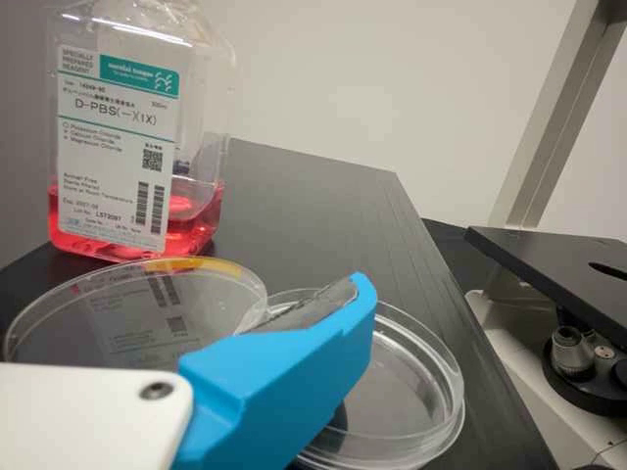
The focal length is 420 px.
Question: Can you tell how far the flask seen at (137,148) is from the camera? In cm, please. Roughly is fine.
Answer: Looks like 20cm.

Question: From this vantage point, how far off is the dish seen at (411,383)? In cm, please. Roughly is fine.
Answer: It's about 18cm away.

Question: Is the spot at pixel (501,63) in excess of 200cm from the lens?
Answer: nope

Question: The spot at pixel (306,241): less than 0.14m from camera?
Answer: nope

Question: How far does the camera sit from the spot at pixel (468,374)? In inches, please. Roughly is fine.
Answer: It's 8in away.

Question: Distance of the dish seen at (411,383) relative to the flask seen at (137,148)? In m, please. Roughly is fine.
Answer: Approximately 0.16m.

